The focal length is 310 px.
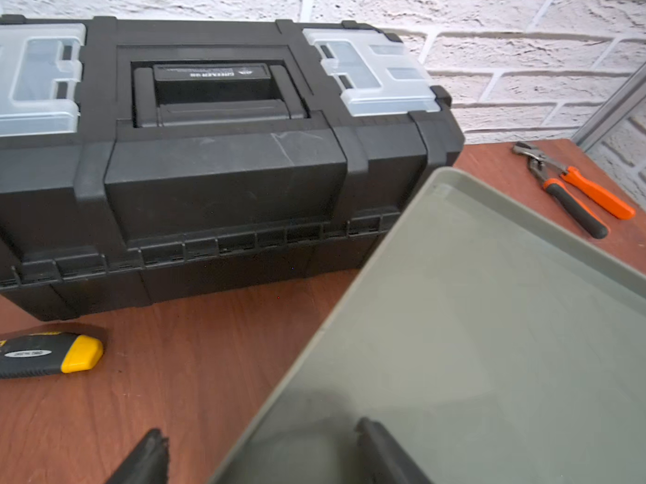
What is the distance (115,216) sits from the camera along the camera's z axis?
19.4cm

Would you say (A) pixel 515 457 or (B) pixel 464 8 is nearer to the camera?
(A) pixel 515 457

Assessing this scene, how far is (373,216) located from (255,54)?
6.47 inches

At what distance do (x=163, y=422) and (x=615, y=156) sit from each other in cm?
86.5

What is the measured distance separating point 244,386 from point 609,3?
0.67 meters

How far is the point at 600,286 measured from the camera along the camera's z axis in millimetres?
170

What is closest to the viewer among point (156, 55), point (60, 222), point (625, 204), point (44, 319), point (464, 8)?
point (60, 222)

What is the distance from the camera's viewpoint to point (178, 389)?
264 millimetres

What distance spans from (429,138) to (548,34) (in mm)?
397

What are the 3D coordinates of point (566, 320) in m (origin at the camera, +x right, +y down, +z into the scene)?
(0.103, 0.033, 0.155)

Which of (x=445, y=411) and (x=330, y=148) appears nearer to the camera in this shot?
(x=445, y=411)

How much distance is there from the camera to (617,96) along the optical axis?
0.68m

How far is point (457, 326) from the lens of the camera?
0.458 feet

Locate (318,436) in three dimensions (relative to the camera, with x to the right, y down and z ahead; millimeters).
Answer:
(-2, 61, 103)

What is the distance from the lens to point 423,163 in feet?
0.90

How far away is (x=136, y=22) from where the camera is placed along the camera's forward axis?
0.798 feet

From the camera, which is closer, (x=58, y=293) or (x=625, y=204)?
(x=58, y=293)

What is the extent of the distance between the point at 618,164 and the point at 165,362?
84.5 cm

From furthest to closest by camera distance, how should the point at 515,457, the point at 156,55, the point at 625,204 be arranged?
the point at 625,204
the point at 156,55
the point at 515,457

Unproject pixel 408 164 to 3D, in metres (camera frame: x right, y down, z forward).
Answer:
(0.065, -0.058, 0.272)

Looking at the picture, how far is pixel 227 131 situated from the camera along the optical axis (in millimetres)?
208

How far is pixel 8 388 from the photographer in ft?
0.73

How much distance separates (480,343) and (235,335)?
23.4cm
